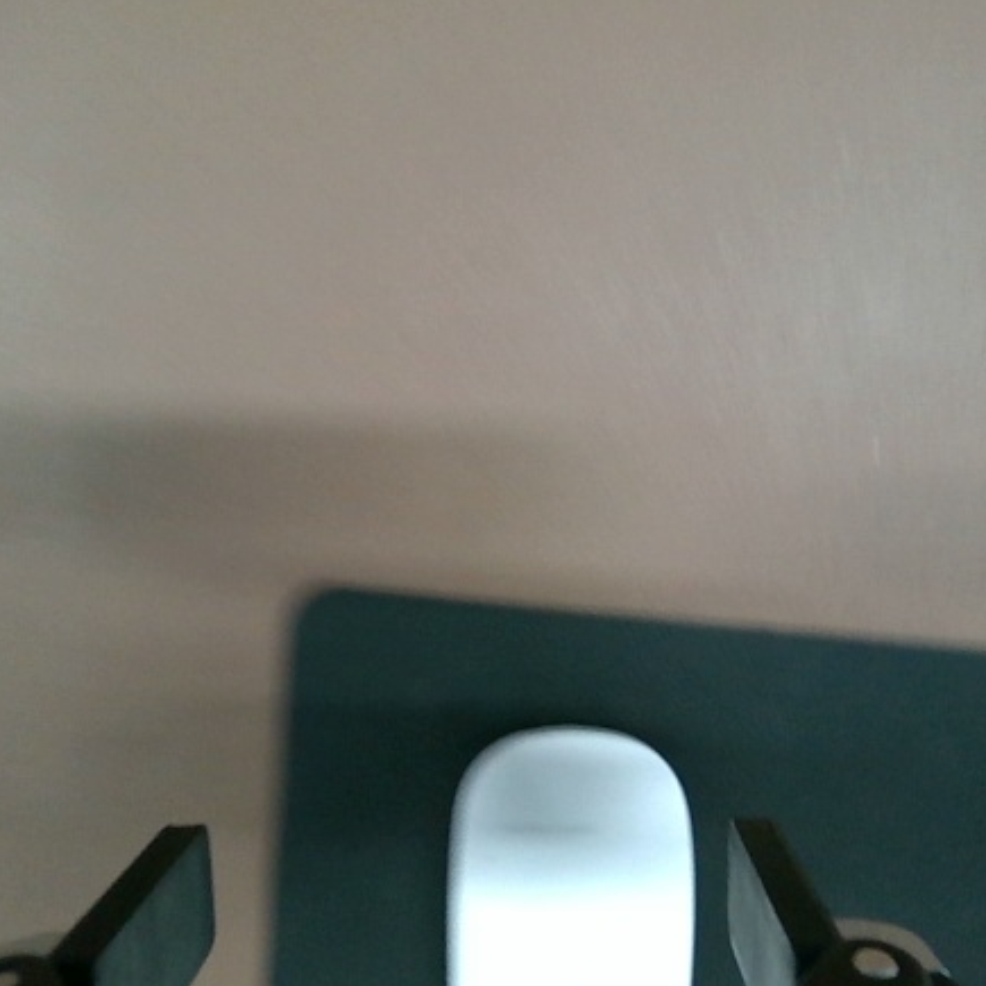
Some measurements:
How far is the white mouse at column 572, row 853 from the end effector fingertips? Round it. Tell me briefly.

The white mouse at column 572, row 853 lies roughly 2 inches from the fingertips.

